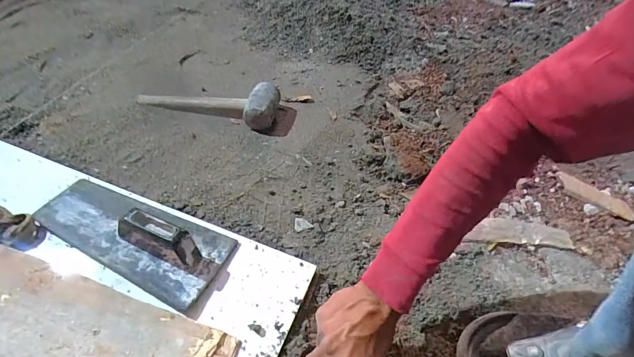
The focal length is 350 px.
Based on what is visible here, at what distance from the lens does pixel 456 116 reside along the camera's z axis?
791mm

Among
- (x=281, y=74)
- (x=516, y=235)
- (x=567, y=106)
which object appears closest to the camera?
(x=567, y=106)

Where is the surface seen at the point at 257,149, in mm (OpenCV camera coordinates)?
(-114, -56, 675)

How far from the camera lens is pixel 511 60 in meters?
0.88

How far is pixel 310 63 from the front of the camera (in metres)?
0.89

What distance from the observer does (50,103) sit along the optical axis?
758 mm

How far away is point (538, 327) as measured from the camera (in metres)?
0.43

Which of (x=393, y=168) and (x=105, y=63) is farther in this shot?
(x=105, y=63)

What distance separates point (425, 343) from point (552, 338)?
0.482 feet

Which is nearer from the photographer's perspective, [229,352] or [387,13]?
[229,352]

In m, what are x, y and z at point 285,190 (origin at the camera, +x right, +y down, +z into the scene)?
(-0.056, 0.020, 0.618)

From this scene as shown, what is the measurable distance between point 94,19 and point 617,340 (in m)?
1.28

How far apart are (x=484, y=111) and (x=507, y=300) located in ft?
0.99

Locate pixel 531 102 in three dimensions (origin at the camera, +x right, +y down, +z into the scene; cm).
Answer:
(19.5, -6.9, 32.1)

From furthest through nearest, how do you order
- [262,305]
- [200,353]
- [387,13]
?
[387,13] > [262,305] > [200,353]

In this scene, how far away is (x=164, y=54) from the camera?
0.88m

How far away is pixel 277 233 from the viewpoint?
1.836 ft

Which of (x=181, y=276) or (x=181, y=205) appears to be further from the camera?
(x=181, y=205)

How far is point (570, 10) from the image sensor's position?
1.23m

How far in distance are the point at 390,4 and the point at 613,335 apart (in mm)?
1082

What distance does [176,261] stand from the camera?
483 mm

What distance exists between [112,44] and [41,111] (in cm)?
27.8

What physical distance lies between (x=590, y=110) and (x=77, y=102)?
878 mm
